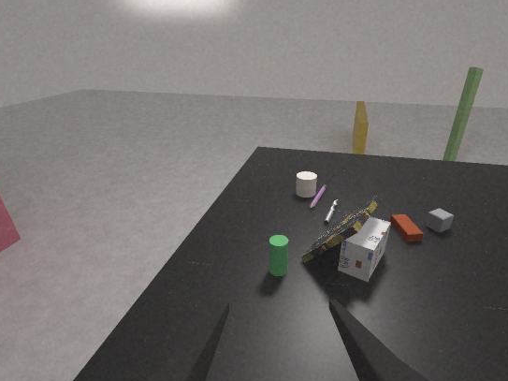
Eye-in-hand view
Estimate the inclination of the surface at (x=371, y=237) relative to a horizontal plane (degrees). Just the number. 0
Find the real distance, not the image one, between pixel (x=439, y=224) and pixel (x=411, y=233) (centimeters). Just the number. 5.3
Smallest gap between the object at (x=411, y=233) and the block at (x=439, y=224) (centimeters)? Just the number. 2.5
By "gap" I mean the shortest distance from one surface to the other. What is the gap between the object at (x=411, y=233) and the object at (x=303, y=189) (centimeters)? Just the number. 13.6
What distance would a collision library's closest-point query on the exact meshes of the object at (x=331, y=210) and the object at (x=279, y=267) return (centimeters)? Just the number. 11.3
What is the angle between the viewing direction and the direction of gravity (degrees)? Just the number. 63
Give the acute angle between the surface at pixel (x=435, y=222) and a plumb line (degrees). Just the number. 1
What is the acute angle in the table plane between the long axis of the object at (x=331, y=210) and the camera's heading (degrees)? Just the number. 26
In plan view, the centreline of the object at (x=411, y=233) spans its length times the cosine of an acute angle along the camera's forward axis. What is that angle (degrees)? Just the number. 3
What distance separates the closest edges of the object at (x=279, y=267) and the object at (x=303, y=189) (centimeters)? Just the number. 18.3
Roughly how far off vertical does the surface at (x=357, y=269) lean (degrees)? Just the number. 0
